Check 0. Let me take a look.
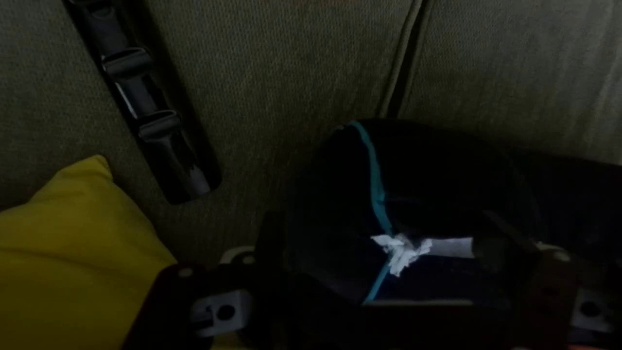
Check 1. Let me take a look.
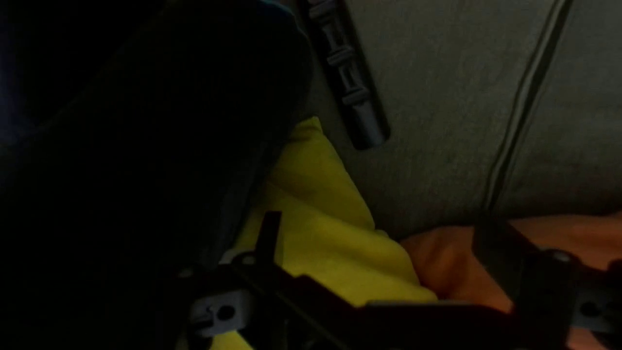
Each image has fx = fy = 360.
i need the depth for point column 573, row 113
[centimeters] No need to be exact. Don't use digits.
Forty centimetres.

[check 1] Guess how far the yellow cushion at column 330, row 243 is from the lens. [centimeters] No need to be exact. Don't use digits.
Thirty-three centimetres.

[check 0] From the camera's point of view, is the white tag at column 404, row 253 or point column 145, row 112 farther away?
Point column 145, row 112.

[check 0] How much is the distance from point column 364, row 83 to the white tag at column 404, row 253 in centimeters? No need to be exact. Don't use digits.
Eighteen centimetres.

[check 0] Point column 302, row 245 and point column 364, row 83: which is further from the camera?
Point column 364, row 83.

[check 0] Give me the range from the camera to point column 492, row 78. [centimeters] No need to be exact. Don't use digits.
Thirty-five centimetres.

